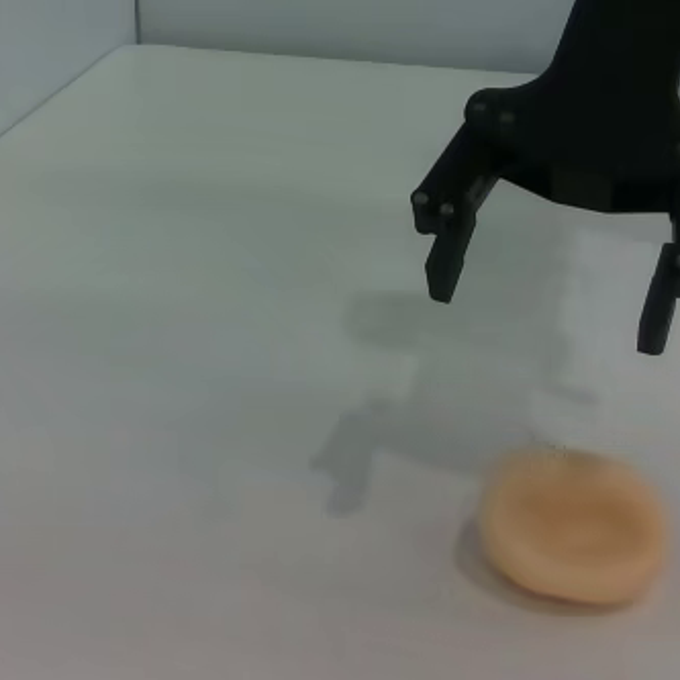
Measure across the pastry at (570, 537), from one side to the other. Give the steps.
True size: about 5.5 cm
Opposite edges: (554, 601), (592, 451)
Size in pixels = sqrt((592 - 554)^2 + (601 - 451)^2) = 155 px
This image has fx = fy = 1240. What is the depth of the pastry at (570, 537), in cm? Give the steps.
Depth = focal length * true size / size in pixels = 1240 * 5.5 / 155 = 44.0 cm
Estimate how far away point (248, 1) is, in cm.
94.8
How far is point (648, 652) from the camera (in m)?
0.403
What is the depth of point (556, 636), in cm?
40.8
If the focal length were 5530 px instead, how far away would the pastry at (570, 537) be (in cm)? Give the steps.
Depth = focal length * true size / size in pixels = 5530 * 5.5 / 155 = 196.2 cm
